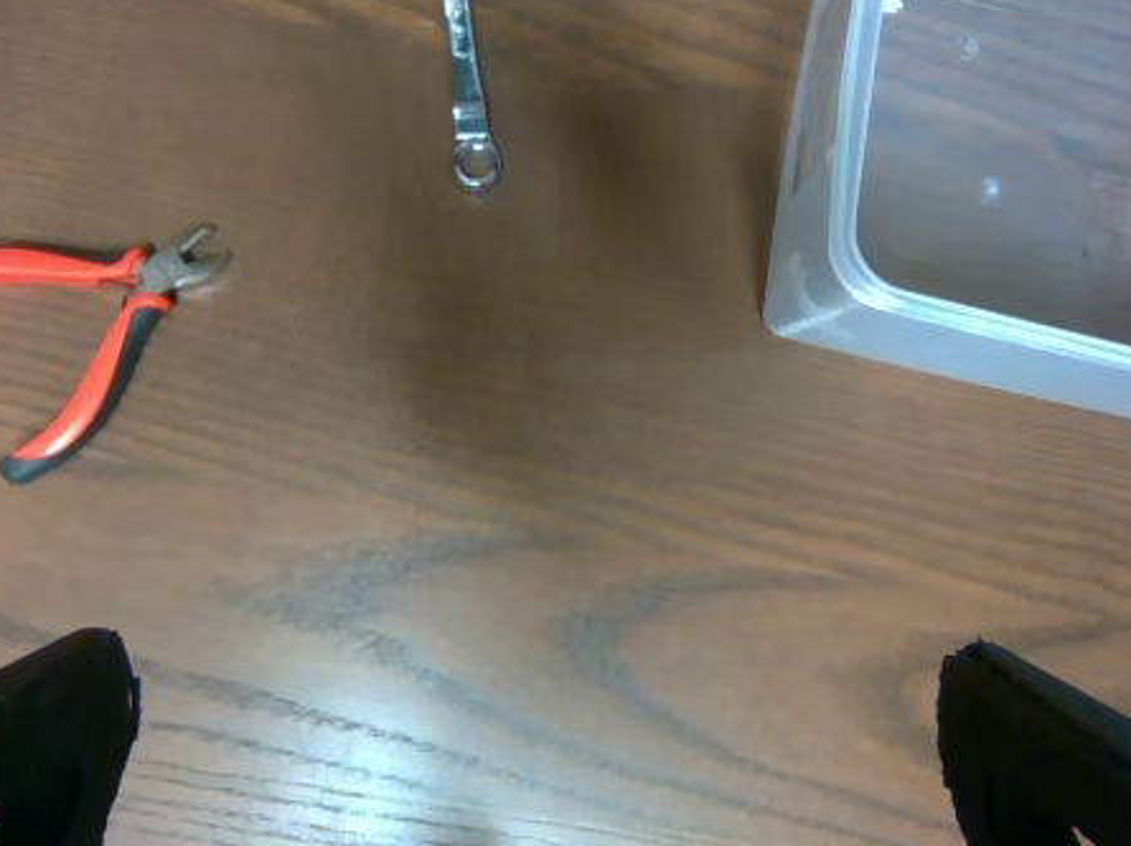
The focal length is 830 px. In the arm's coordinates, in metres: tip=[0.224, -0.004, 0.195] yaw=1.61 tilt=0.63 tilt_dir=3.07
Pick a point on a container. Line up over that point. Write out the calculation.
Container: pixel (1094, 186)
Going straight down, the gripper lands at: (488, 578)
Gap right in the image ≈ 0.243 m
Gap up in the image ≈ 0.157 m
Image right, in the arm's axes = (cos(yaw), sin(yaw)) = (cos(1.61), sin(1.61)) = (-0.039, 0.999)
Image up, in the arm's axes = (-sin(yaw), cos(yaw)) = (-0.999, -0.039)
Move = gap right × image right + gap up × image up = 0.243 × (-0.039, 0.999) + 0.157 × (-0.999, -0.039) = (-0.166, 0.237) m
New position = tip + move = (0.224, -0.004) + (-0.166, 0.237) = (0.058, 0.233) m
Length of the move = √((-0.166)² + 0.237²) = 0.289 m
Lined up already (within 0.02 m)? 0.289 ≥ 0.02, so no
